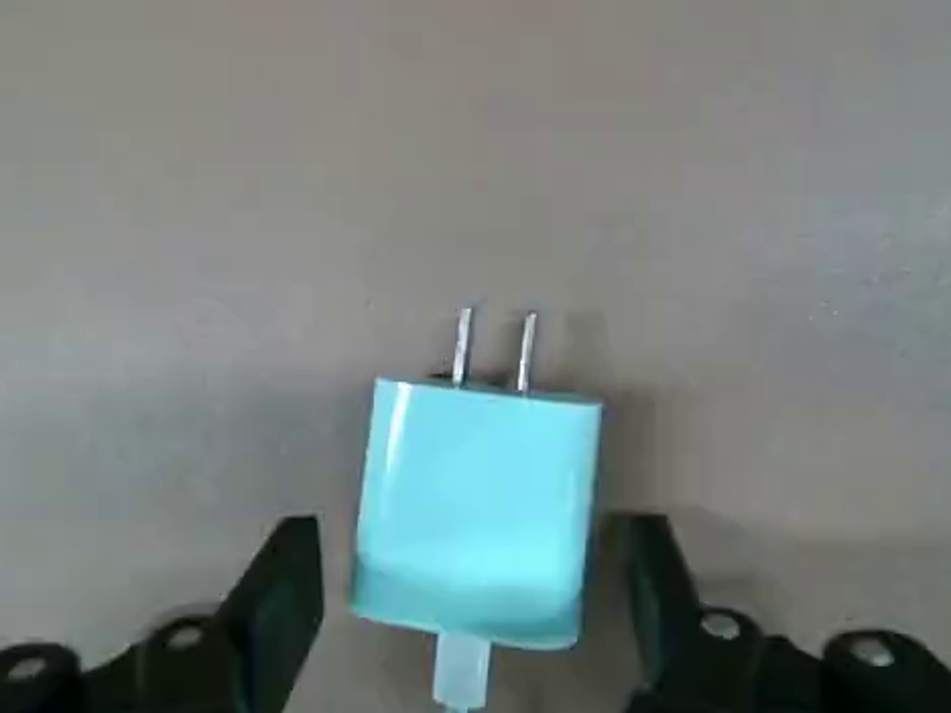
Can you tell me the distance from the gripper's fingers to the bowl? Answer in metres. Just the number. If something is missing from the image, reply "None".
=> None
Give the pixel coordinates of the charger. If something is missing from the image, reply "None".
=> 476,516
